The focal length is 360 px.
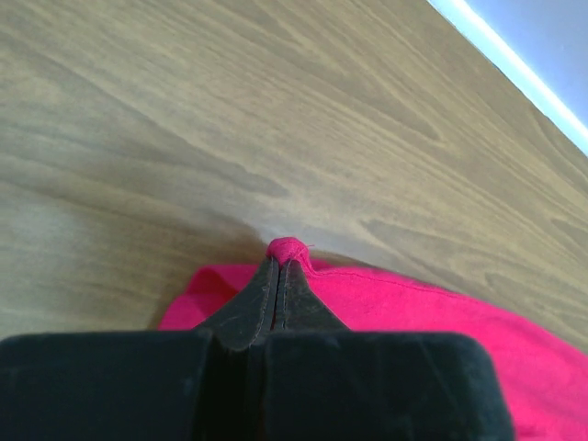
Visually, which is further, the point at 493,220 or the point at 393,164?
the point at 493,220

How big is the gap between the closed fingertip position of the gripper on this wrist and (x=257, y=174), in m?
0.053

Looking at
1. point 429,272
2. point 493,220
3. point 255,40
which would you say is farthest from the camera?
point 493,220

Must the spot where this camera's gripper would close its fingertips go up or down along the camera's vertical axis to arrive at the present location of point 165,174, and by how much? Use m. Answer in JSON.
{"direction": "up", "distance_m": 0.039}

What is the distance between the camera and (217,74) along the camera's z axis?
0.548 ft

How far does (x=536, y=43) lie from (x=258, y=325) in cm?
29.3

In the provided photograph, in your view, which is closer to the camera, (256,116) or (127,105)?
(127,105)

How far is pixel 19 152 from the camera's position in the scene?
13.6cm

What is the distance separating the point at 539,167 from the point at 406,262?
0.155 metres

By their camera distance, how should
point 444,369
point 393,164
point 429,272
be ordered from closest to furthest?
point 444,369
point 393,164
point 429,272

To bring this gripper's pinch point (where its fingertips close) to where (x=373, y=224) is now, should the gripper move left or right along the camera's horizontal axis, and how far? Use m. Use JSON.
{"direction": "right", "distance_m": 0.052}

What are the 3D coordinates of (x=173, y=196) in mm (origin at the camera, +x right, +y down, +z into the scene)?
(-56, -13, 162)

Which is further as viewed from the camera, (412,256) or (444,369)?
(412,256)

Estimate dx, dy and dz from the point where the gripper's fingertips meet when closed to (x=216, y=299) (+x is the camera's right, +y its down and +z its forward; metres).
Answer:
(-0.032, 0.019, 0.022)

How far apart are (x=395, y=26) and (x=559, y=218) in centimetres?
22.1

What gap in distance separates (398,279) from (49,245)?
0.602 ft

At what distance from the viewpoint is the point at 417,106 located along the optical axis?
0.223 meters

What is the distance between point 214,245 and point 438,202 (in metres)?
0.151

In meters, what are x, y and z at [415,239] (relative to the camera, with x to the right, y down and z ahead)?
(0.077, 0.009, 0.231)

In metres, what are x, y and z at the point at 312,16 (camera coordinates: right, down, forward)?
(0.009, -0.109, 0.187)

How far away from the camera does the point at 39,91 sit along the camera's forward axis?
0.450ft

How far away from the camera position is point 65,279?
146 millimetres

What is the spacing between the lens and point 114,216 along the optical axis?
15.2 cm

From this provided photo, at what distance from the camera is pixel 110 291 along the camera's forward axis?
15.4cm

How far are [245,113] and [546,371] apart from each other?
12.71 inches

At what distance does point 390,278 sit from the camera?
0.724 feet

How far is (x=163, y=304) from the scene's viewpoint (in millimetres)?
164
